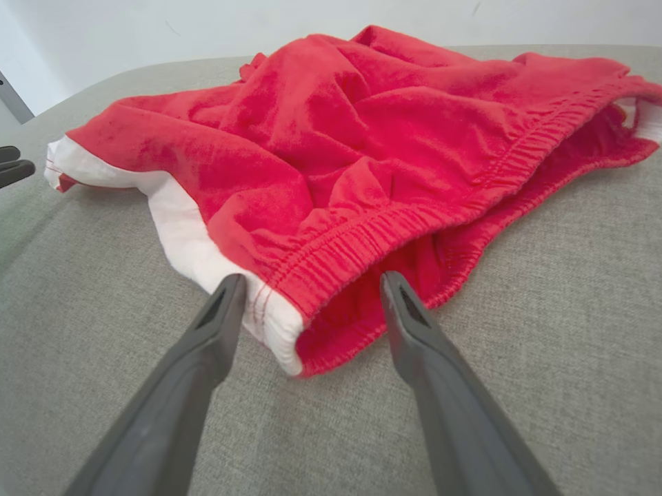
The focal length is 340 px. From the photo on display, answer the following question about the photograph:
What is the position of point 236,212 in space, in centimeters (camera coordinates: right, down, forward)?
(-4.2, -1.6, 15.2)

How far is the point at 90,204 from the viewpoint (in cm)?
25.1

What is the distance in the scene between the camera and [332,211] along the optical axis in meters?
0.133

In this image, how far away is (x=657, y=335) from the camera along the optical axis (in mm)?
112

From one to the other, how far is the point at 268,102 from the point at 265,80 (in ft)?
0.040

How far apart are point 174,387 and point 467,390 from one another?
0.061 metres

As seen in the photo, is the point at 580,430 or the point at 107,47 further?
the point at 107,47

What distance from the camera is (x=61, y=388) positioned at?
152mm

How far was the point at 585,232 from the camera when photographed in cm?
14.4

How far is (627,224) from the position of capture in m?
0.143

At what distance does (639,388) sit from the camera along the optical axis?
103 millimetres

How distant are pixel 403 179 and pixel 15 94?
3.789 feet

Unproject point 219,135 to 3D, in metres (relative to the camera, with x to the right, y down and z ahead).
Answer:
(-0.060, -0.060, 0.184)

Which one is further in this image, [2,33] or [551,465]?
[2,33]

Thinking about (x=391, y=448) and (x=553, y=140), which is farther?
(x=553, y=140)

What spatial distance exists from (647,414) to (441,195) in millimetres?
104

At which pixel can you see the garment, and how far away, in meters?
(365,151), 0.175 meters

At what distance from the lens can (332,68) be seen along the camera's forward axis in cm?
17.6
